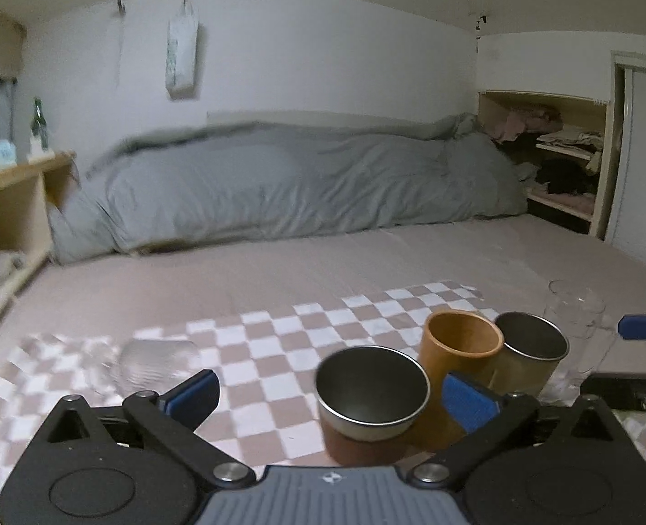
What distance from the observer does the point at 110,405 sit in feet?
0.974

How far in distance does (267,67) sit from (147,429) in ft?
4.713

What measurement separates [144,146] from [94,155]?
26.2cm

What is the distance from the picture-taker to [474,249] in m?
1.002

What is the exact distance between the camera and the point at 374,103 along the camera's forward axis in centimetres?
143.2

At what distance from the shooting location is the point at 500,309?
64.8 cm

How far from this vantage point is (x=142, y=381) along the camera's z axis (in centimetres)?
27.7

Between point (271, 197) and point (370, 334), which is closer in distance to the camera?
point (370, 334)

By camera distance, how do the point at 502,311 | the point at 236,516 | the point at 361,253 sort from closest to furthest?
the point at 236,516
the point at 502,311
the point at 361,253

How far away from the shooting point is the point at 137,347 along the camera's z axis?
0.299 metres

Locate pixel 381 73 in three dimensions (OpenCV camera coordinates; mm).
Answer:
(261, -884, 1387)

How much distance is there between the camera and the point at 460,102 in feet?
5.163

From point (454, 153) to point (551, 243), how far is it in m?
0.647

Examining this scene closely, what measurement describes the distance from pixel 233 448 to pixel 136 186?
2.907ft

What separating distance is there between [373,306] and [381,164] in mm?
881

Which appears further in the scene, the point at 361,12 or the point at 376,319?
the point at 361,12

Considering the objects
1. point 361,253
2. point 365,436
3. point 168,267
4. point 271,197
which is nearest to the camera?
point 365,436

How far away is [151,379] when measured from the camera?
27.7cm

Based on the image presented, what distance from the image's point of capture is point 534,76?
1226 mm

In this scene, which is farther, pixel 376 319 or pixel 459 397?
pixel 376 319

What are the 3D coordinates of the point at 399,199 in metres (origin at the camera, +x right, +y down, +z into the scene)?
(0.276, -0.229, 1.197)

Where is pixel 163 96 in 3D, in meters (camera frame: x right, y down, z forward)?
(-0.622, -0.662, 1.113)

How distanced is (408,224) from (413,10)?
111.8cm
